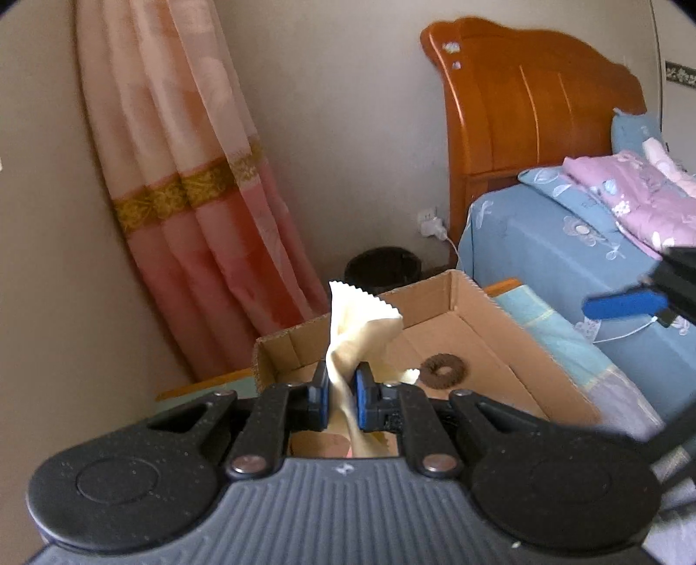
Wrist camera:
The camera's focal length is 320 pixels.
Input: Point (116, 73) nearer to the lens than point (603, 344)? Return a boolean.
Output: true
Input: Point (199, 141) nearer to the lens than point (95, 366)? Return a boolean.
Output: false
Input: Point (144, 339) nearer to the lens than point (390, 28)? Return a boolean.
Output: true
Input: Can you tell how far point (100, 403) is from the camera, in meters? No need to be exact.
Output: 0.29 meters
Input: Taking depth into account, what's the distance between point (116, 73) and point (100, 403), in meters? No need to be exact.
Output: 0.52 meters
